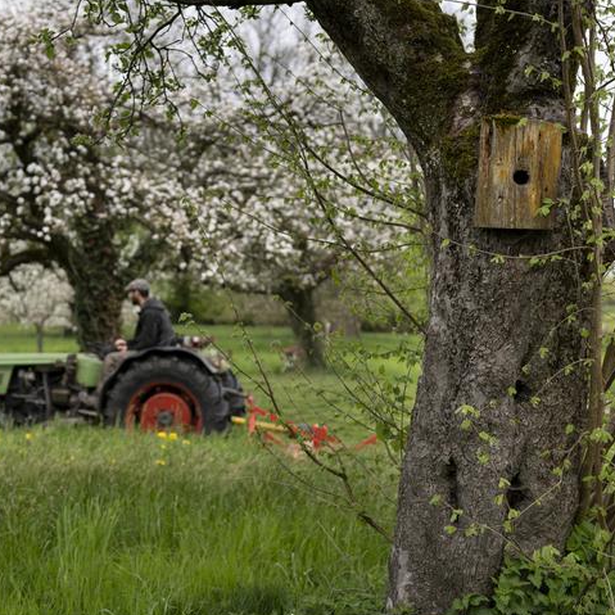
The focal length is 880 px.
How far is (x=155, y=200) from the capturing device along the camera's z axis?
575 inches

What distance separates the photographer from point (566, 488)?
347 centimetres

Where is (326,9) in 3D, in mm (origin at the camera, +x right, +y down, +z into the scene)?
(79, -1220, 3570)

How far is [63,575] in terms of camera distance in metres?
4.30

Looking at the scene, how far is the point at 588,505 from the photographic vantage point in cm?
357

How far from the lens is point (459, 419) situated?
11.3ft

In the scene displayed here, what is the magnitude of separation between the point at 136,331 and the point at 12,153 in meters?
7.29

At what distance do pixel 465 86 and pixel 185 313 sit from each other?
1464mm

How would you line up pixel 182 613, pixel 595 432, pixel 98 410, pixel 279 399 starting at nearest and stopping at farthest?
pixel 595 432, pixel 182 613, pixel 98 410, pixel 279 399

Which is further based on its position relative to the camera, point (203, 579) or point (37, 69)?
point (37, 69)

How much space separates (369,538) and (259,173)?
11862 mm

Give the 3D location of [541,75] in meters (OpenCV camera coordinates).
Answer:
(0.86, -0.86, 3.20)

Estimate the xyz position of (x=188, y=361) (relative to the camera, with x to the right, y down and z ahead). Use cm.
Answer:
(-123, 56, 917)

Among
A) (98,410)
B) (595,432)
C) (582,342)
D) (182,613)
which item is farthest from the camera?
(98,410)

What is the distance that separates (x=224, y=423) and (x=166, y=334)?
3.61 feet

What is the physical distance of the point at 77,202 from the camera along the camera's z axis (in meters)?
13.7

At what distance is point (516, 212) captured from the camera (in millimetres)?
3260

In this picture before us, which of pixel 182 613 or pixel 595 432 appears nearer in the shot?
pixel 595 432

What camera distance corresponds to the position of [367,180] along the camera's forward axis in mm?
4358

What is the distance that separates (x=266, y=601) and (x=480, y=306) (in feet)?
6.02

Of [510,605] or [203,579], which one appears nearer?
[510,605]

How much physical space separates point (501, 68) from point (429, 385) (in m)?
1.29

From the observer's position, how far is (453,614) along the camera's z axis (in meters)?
3.45
